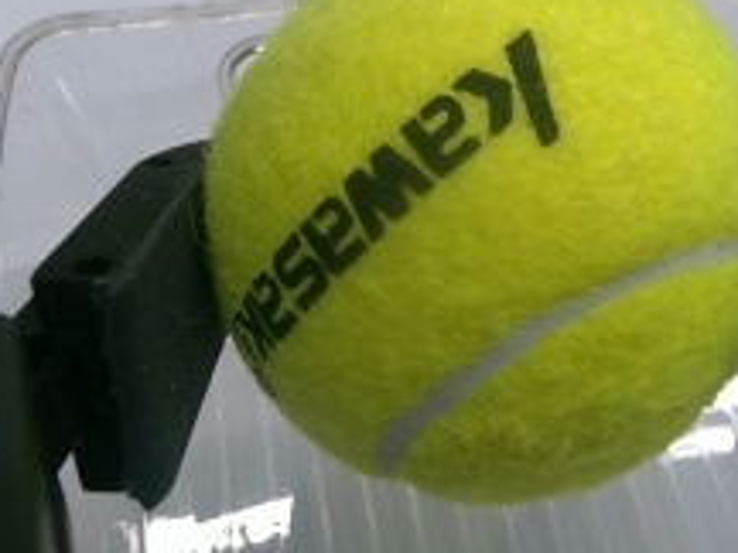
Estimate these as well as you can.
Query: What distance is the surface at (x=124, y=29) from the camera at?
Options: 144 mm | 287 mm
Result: 144 mm
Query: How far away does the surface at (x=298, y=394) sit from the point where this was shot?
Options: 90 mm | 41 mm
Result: 90 mm
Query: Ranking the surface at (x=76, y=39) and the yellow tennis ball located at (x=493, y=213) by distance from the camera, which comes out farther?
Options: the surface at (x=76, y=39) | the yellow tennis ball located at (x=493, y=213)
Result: the surface at (x=76, y=39)
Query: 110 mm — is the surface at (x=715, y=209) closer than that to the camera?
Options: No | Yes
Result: Yes
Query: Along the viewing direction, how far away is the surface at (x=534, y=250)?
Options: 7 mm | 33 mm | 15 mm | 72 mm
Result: 72 mm
